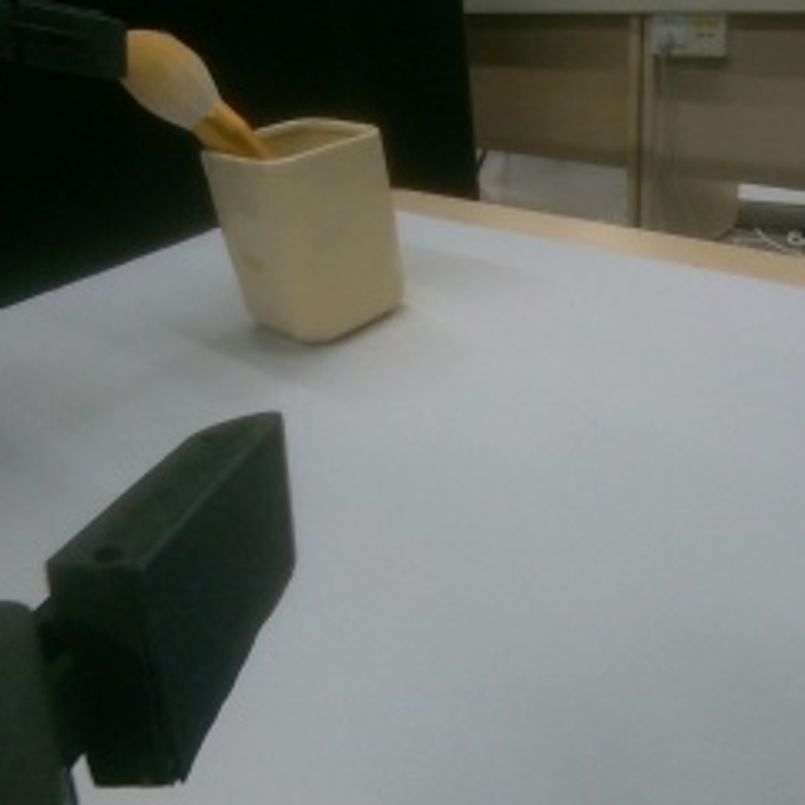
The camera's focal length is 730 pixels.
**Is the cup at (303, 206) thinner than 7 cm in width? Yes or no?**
no

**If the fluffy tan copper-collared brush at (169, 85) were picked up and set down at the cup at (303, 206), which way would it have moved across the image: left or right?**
right

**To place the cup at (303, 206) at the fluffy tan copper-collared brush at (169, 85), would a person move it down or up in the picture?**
up

